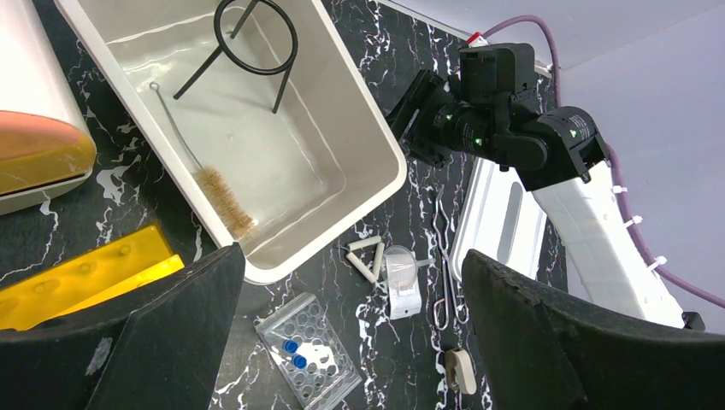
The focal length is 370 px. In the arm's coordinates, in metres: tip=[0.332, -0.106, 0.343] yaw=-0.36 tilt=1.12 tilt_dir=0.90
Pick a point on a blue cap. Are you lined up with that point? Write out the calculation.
Blue cap: pixel (297, 360)
Where the gripper would land if it went straight down: (201, 261)
Offset right in the picture ≈ 0.089 m
Offset up in the picture ≈ -0.103 m
Picture right, in the arm's axes = (cos(yaw), sin(yaw)) = (cos(-0.36), sin(-0.36)) = (0.936, -0.352)
Picture up, in the arm's axes = (-sin(yaw), cos(yaw)) = (0.352, 0.936)
Move = offset right × picture right + offset up × picture up = 0.089 × (0.936, -0.352) + (-0.103) × (0.352, 0.936) = (0.047, -0.128) m
Goal = tip + move = (0.332, -0.106) + (0.047, -0.128) = (0.379, -0.234) m
Distance to move = √(0.047² + (-0.128)²) = 0.136 m
Lined up (within 0.02 m)? 0.136 ≥ 0.02, so no
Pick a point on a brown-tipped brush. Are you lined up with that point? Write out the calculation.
Brown-tipped brush: pixel (238, 221)
Where the gripper would land if it went straight down: (201, 261)
Offset right in the picture ≈ 0.034 m
Offset up in the picture ≈ 0.045 m
Picture right, in the arm's axes = (cos(yaw), sin(yaw)) = (cos(-0.36), sin(-0.36)) = (0.936, -0.352)
Picture up, in the arm's axes = (-sin(yaw), cos(yaw)) = (0.352, 0.936)
Move = offset right × picture right + offset up × picture up = 0.034 × (0.936, -0.352) + 0.045 × (0.352, 0.936) = (0.048, 0.030) m
Goal = tip + move = (0.332, -0.106) + (0.048, 0.030) = (0.380, -0.076) m
Distance to move = √(0.048² + 0.030²) = 0.057 m
Lined up (within 0.02 m)? 0.057 ≥ 0.02, so no
